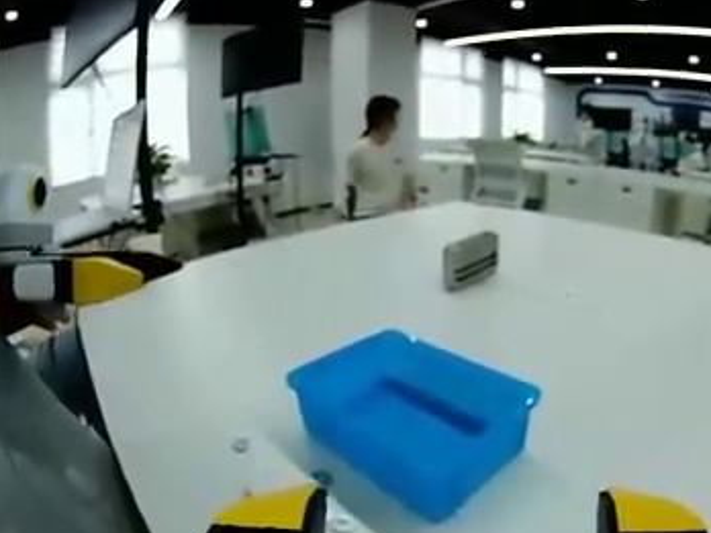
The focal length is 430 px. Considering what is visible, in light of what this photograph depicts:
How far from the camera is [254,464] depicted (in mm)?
307

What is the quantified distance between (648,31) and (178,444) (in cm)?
537.7

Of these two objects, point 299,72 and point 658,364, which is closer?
point 658,364

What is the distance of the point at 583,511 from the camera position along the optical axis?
0.726 feet

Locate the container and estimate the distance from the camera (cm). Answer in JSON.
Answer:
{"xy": [413, 409], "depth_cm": 35.6}

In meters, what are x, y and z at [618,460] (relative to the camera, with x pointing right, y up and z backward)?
(0.191, -0.149, -0.257)

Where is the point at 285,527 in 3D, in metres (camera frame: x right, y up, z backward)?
(-0.019, -0.057, -0.083)

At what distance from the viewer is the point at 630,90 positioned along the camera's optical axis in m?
4.475

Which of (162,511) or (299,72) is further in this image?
(299,72)

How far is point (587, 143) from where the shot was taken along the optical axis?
4.993 m

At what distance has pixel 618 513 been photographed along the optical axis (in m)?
0.071

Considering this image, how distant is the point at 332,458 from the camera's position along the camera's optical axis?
1.019 feet

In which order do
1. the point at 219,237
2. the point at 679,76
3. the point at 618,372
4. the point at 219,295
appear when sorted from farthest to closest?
the point at 679,76, the point at 219,237, the point at 219,295, the point at 618,372

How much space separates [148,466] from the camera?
0.304m

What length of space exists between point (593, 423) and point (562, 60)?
6.105 meters

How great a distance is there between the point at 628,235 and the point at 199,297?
945mm

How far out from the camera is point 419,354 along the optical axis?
37.0cm

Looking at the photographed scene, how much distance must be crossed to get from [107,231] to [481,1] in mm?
4704
